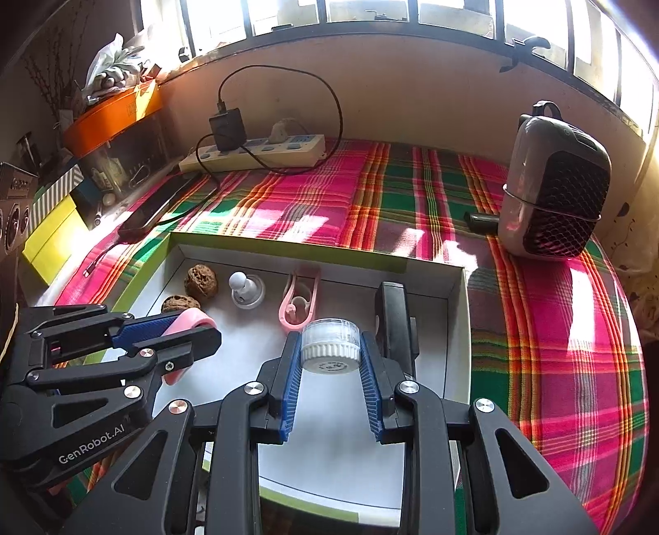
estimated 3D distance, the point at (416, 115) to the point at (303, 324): 374 millimetres
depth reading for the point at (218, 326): 171 millimetres
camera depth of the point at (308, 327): 111 millimetres
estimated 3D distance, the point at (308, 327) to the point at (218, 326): 94 millimetres
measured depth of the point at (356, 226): 229 millimetres
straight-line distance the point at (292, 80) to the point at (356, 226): 315 millimetres
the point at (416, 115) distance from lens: 330 millimetres
